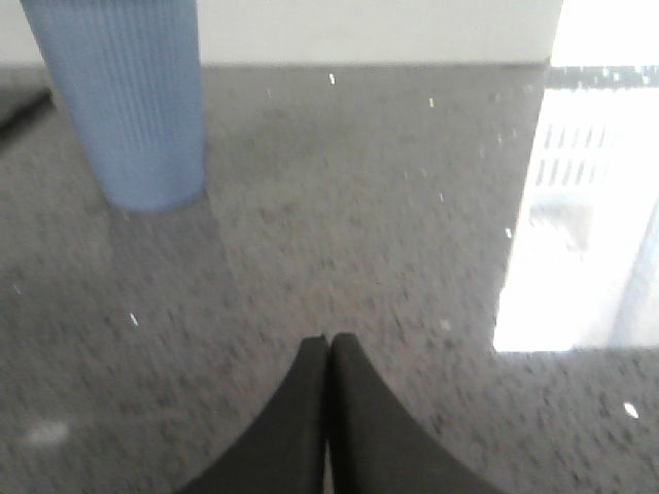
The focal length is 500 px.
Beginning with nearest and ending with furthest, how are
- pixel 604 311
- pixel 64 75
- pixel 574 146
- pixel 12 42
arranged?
pixel 604 311 < pixel 64 75 < pixel 574 146 < pixel 12 42

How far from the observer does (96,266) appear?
0.783 ft

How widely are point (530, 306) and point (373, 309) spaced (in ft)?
0.219

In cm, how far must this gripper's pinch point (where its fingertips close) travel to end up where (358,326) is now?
8.7

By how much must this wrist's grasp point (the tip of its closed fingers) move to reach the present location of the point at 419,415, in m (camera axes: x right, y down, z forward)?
(0.028, 0.028, 0.051)

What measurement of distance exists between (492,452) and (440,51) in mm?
460

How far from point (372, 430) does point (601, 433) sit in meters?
0.123

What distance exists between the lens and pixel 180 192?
0.930ft

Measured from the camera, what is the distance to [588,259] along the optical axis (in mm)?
244

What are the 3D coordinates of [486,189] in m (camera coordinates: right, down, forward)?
(0.092, -0.028, 0.306)

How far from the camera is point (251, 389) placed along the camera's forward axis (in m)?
0.177

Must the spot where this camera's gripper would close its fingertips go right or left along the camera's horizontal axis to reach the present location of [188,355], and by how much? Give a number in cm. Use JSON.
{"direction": "left", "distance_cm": 5.5}

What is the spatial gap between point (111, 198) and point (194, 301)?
0.339 feet

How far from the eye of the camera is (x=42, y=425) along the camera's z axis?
16.4cm

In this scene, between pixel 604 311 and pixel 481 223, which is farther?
pixel 481 223

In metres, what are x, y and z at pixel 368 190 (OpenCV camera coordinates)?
(0.021, -0.028, 0.304)

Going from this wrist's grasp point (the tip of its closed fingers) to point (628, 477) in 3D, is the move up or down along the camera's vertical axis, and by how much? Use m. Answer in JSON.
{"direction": "down", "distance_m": 0.039}

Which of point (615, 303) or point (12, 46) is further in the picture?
point (12, 46)

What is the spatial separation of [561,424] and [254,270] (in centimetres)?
13.9

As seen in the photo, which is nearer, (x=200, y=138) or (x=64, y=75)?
(x=64, y=75)

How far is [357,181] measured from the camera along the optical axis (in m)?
0.315

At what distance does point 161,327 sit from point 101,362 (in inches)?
0.97

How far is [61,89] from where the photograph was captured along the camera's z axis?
0.245 meters

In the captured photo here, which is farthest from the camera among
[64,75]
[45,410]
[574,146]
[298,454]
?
[574,146]

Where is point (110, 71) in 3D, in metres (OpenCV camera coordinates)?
(-0.101, -0.075, 0.231)

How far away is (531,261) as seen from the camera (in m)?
0.242

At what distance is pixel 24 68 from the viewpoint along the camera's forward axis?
20.25 inches
